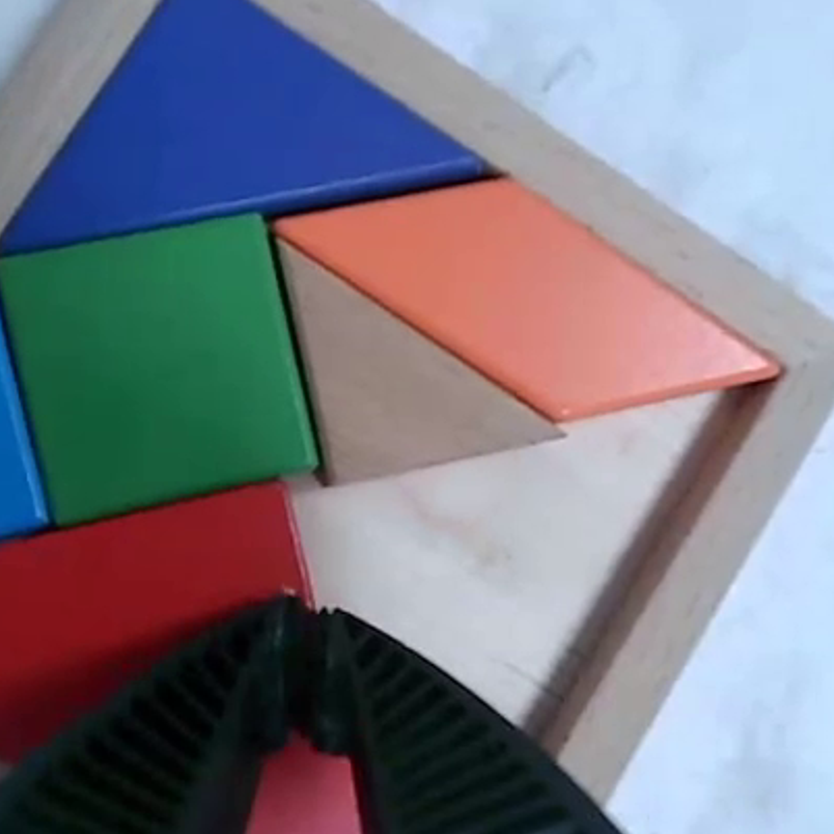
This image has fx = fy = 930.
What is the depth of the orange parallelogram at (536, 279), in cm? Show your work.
Physical size ≈ 2.8 cm
Edge pixels: (476, 371), (574, 222)
Apparent size = √((574 - 476)² + (371 - 222)²) = 178 px
Distance from the camera = focal length · physical size / apparent size = 930 · 2.8 / 178 = 14.6 cm
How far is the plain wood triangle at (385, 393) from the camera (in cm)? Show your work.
Physical size ≈ 2.6 cm
Edge pixels: (327, 480), (424, 337)
Apparent size = √((424 - 327)² + (480 - 337)²) = 173 px
Distance from the camera = focal length · physical size / apparent size = 930 · 2.6 / 173 = 14.0 cm
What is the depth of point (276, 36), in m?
0.14
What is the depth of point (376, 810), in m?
0.09
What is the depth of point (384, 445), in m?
0.14
